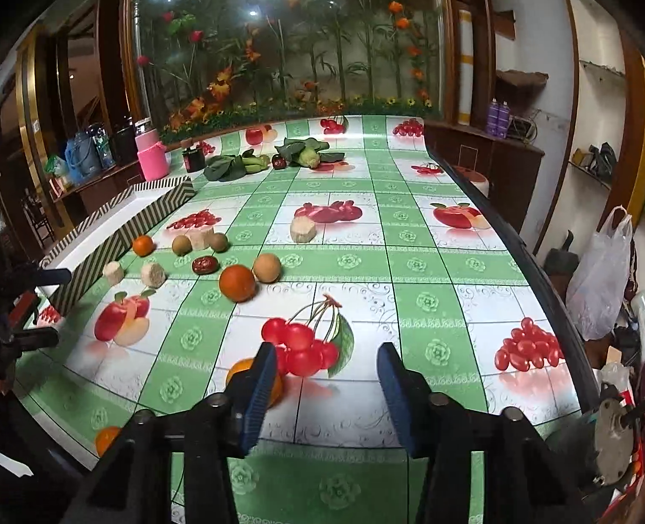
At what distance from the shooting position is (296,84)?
1102 mm

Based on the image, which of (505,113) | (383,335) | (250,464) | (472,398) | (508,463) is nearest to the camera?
(508,463)

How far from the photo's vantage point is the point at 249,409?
7.0 cm

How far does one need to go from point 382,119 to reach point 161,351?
2.207 feet

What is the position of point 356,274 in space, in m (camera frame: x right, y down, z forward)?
(0.035, 0.013, 0.265)

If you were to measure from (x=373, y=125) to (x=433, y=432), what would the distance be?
2.242 ft

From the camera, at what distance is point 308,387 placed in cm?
17.5

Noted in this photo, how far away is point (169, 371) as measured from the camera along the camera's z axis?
182 mm

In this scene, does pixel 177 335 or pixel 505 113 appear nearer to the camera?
pixel 177 335

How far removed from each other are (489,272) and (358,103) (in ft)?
4.032

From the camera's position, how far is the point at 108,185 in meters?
1.246

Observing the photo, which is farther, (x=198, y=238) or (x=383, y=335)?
(x=198, y=238)

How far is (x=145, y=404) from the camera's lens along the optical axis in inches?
6.14

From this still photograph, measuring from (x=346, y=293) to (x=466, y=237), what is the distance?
199 mm

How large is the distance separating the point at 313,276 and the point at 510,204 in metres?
1.471

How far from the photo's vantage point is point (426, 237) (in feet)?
1.035

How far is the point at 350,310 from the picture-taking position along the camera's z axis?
0.230 meters

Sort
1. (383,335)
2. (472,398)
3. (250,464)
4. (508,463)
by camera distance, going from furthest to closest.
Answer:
1. (383,335)
2. (472,398)
3. (250,464)
4. (508,463)

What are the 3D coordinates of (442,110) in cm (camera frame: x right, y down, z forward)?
(63.6, -82.7, 111.9)

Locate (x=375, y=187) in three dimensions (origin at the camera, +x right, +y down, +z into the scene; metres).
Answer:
(0.090, -0.127, 0.424)

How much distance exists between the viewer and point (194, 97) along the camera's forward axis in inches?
42.42

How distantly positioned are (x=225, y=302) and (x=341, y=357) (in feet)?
0.406

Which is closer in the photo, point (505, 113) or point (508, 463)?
point (508, 463)
